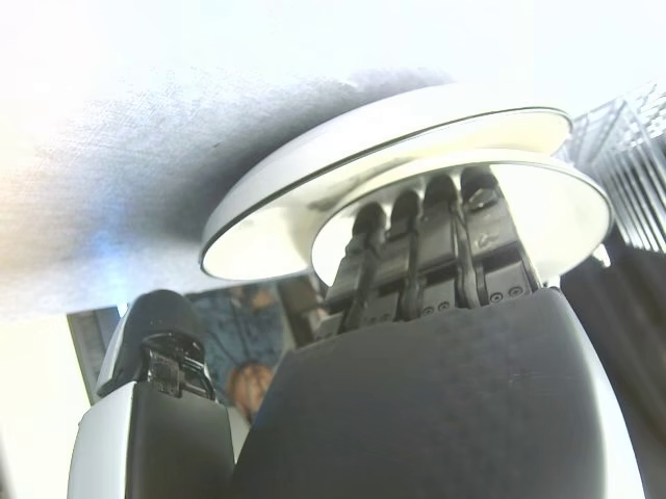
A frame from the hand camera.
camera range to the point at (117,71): 78 mm
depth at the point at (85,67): 74 mm
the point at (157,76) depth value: 84 mm
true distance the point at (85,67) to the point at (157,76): 15 mm
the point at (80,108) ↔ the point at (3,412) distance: 436 mm
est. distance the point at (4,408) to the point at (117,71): 450 mm
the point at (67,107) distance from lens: 83 mm
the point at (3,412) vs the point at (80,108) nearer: the point at (80,108)
